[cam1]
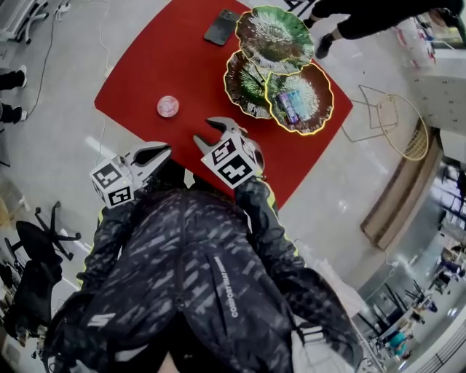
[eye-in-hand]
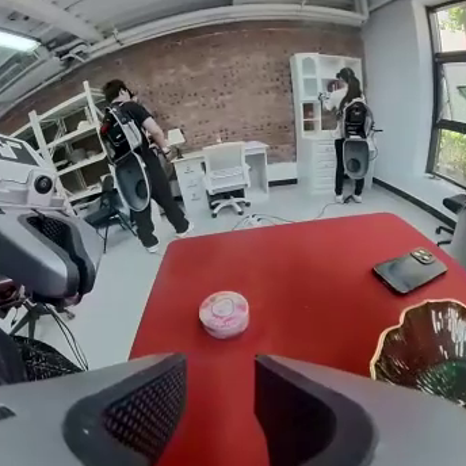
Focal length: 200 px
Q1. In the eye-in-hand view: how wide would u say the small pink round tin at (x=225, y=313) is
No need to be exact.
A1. Maybe 7cm.

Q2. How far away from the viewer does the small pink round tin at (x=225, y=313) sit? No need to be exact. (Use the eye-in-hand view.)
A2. Roughly 27cm from the viewpoint.

